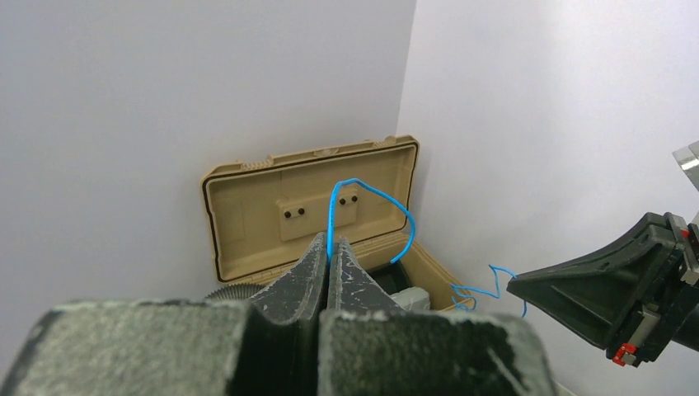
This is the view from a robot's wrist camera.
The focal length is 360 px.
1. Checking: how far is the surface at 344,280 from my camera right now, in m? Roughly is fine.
0.09 m
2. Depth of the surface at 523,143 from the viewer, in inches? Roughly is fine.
27 in
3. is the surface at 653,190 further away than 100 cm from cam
no
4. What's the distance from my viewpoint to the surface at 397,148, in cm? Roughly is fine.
74 cm
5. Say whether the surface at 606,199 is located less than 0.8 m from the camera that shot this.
yes
